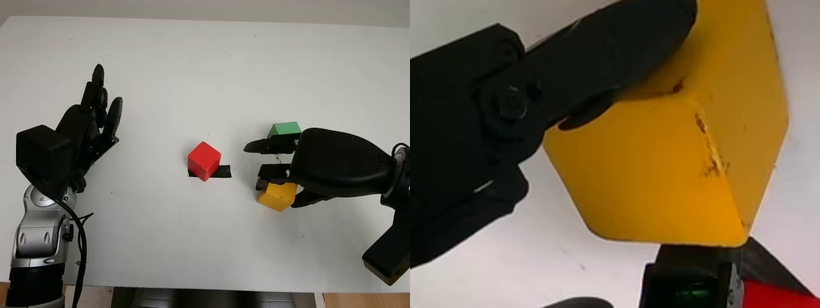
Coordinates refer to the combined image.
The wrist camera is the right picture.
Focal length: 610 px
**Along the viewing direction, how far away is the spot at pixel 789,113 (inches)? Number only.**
7.5

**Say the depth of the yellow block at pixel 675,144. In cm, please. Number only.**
12.9

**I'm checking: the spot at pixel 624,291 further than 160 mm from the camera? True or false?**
True.

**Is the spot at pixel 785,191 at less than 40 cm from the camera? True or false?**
True.

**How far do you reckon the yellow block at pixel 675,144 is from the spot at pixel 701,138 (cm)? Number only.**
0.6

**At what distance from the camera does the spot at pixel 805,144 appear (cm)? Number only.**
19.6

